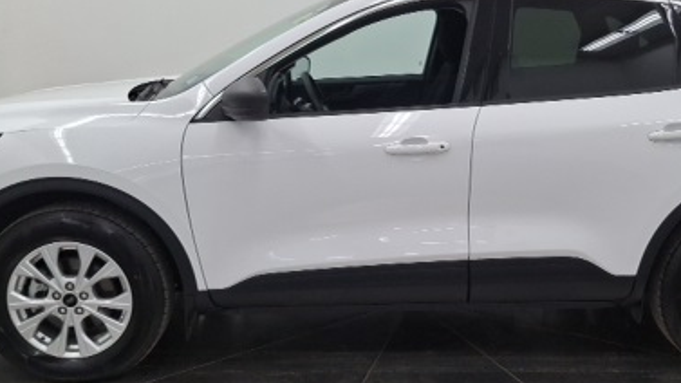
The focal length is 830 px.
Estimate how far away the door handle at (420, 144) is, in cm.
318.9
